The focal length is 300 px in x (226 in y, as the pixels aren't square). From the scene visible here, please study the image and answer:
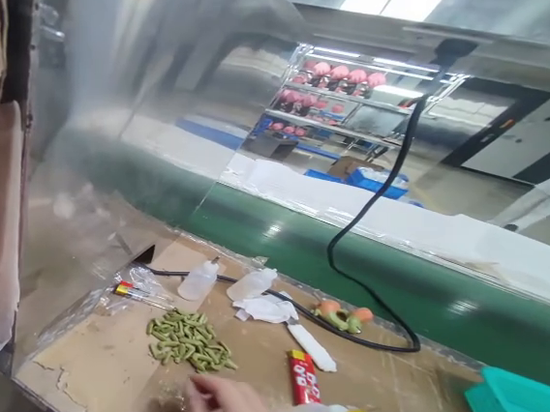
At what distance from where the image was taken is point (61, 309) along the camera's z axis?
0.704 ft

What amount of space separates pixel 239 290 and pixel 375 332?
242mm

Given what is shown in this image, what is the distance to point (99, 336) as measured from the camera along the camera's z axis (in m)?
0.295

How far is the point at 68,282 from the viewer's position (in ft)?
0.738

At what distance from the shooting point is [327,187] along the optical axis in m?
1.215

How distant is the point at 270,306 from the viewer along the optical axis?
490 millimetres

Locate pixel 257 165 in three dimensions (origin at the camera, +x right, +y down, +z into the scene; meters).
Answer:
(-0.056, -0.185, 1.181)

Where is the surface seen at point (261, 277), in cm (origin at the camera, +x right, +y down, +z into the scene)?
(-1.3, 13.4, 47.3)

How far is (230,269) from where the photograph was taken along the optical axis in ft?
1.811

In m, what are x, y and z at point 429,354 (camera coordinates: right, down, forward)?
(0.215, 0.304, 0.613)

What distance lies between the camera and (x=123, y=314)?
0.340m

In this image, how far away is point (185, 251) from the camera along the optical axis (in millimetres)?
544

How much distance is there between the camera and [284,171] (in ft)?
4.039
